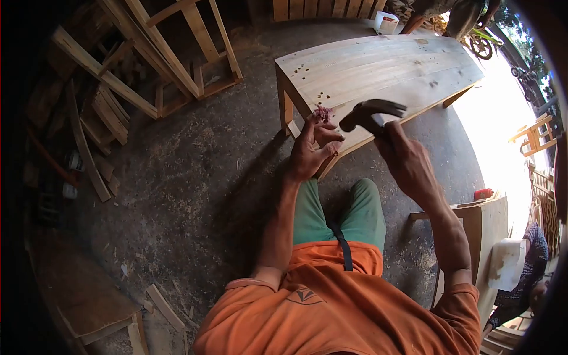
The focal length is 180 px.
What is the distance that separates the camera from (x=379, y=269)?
470mm

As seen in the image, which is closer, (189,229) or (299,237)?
(299,237)

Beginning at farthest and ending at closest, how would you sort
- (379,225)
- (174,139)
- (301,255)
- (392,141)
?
(174,139), (379,225), (301,255), (392,141)

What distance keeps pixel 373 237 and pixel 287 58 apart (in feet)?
1.901

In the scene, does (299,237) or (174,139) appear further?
(174,139)

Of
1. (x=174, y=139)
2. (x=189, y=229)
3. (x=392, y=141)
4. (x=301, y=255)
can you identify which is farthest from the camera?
(x=174, y=139)

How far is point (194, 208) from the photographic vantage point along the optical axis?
0.801 metres

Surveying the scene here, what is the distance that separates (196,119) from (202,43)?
0.545 metres

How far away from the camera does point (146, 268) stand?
0.741 m

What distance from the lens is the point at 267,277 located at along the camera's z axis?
1.090ft

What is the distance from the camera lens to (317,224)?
536 millimetres

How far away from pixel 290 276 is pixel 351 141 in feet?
1.141

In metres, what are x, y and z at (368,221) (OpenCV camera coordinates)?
(0.253, 0.144, 0.556)

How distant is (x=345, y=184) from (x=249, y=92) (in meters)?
0.717

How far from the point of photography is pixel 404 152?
22.3 centimetres

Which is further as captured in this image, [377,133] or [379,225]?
[379,225]

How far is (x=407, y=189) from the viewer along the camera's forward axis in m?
0.237

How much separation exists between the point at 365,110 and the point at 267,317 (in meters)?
0.326

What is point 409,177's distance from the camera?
0.742ft

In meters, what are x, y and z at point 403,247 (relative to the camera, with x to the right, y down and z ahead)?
(0.563, 0.352, 0.751)

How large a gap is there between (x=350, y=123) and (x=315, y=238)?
351mm

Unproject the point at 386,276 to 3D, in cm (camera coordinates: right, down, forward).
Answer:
(47.3, 49.2, 72.6)

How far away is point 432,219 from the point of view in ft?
0.761
